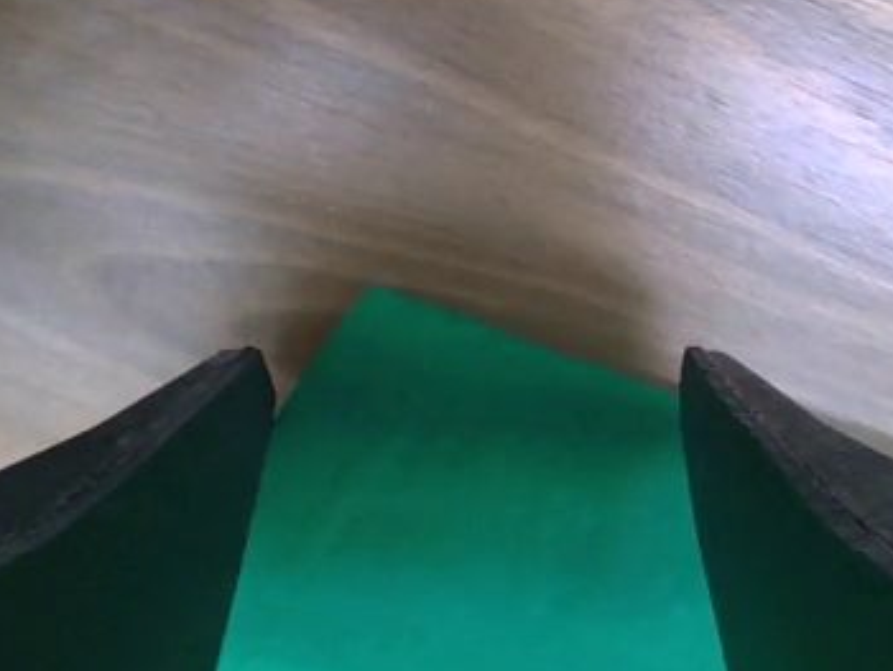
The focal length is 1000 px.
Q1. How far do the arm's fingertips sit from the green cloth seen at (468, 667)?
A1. 65 mm

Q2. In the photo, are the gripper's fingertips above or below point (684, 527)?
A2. above

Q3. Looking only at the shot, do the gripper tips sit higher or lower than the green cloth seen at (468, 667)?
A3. higher

